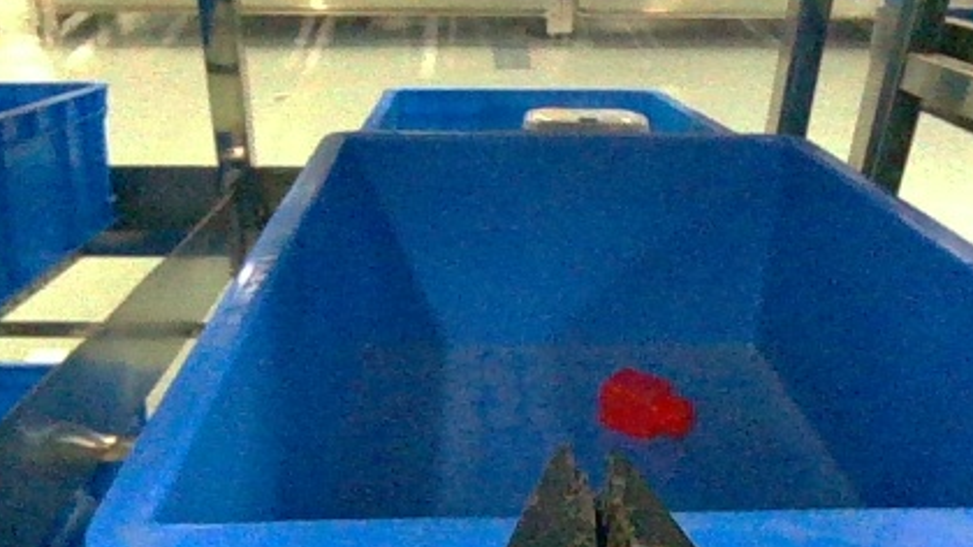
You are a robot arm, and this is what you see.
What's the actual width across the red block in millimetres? Just about 64 mm.
